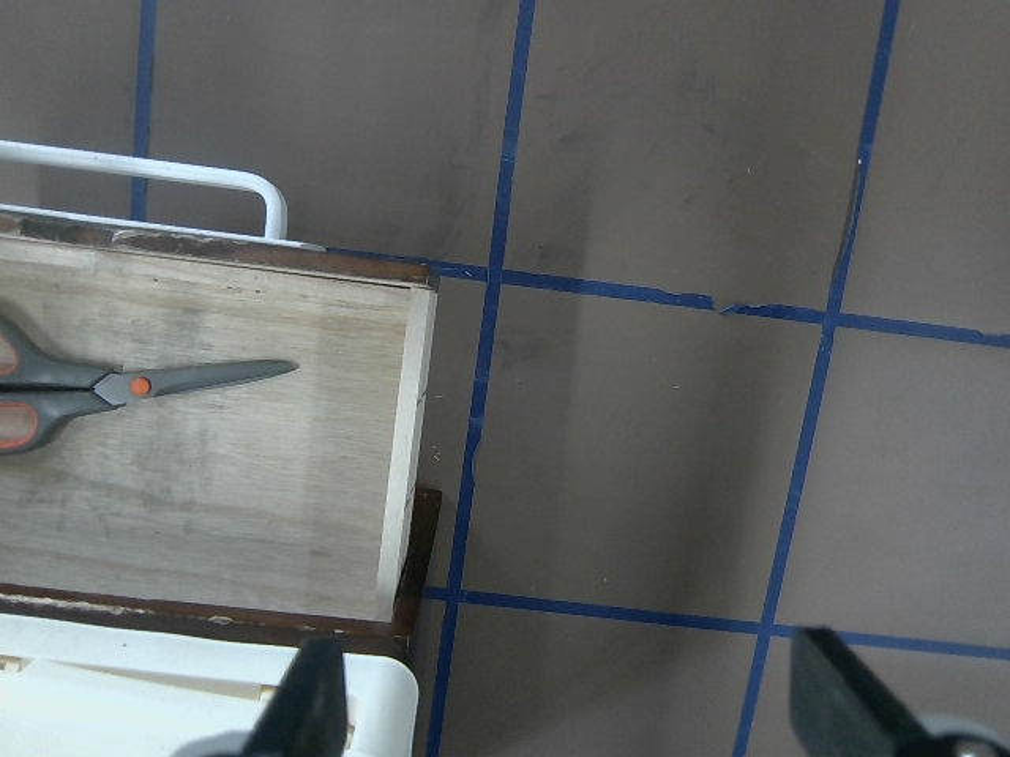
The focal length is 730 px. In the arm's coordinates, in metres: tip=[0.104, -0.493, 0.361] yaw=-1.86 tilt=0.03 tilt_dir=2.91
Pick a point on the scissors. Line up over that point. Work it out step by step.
Scissors: pixel (48, 393)
Going straight down, the gripper lands at: (526, 399)
Offset right in the image ≈ -0.249 m
Offset up in the image ≈ 0.030 m
Image right, in the arm's axes = (cos(yaw), sin(yaw)) = (cos(-1.86), sin(-1.86)) = (-0.285, -0.958)
Image up, in the arm's axes = (-sin(yaw), cos(yaw)) = (0.958, -0.285)
Move = offset right × image right + offset up × image up = -0.249 × (-0.285, -0.958) + 0.030 × (0.958, -0.285) = (0.100, 0.230) m
Target = tip + move = (0.104, -0.493) + (0.100, 0.230) = (0.204, -0.263) m
Distance to move = √(0.100² + 0.230²) = 0.251 m
Already lined up (within 0.02 m)? 0.251 ≥ 0.02, so no
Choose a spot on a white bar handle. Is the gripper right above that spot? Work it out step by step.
White bar handle: pixel (11, 150)
Going straight down, the gripper lands at: (526, 399)
Offset right in the image ≈ -0.249 m
Offset up in the image ≈ 0.149 m
Image right, in the arm's axes = (cos(yaw), sin(yaw)) = (cos(-1.86), sin(-1.86)) = (-0.285, -0.958)
Image up, in the arm's axes = (-sin(yaw), cos(yaw)) = (0.958, -0.285)
Move = offset right × image right + offset up × image up = -0.249 × (-0.285, -0.958) + 0.149 × (0.958, -0.285) = (0.214, 0.196) m
Target = tip + move = (0.104, -0.493) + (0.214, 0.196) = (0.318, -0.297) m
Distance to move = √(0.214² + 0.196²) = 0.290 m
Lined up (within 0.02 m)? 0.290 ≥ 0.02, so no
